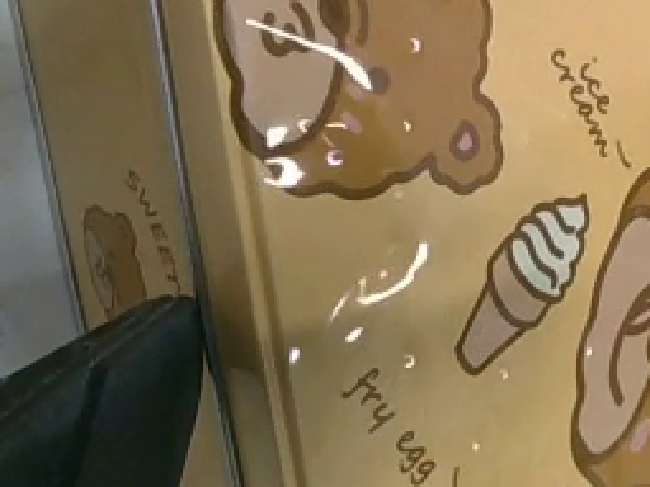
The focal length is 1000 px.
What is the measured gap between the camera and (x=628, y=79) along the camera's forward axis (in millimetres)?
186

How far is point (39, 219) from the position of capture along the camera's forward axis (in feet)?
0.631

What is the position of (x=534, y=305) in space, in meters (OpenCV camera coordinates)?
(0.038, 0.011, 0.179)

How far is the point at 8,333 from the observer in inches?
7.57

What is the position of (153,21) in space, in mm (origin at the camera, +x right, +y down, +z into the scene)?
(-23, -30, 138)

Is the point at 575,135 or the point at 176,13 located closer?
the point at 176,13

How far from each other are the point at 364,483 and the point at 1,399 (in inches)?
2.77

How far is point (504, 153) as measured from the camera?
6.61 inches

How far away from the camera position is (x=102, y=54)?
0.505 feet

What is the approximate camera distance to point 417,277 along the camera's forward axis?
16.1cm

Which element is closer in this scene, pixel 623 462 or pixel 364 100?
pixel 364 100

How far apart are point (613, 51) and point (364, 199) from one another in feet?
0.210

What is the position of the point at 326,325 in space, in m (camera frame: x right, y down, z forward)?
(0.001, 0.012, 0.151)

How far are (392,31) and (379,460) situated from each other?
0.069 m

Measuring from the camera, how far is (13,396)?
0.109 meters

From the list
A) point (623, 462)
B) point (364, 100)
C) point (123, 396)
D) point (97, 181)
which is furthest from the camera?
point (623, 462)

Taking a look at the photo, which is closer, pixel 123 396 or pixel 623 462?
pixel 123 396

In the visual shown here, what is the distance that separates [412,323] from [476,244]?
18 mm

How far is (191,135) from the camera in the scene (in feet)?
0.462

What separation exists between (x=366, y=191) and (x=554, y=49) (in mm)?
48

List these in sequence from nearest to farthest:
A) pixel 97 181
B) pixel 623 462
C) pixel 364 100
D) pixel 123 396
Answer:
pixel 123 396, pixel 364 100, pixel 97 181, pixel 623 462

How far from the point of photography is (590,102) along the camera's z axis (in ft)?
0.589

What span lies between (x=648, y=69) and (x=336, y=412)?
9.2 centimetres
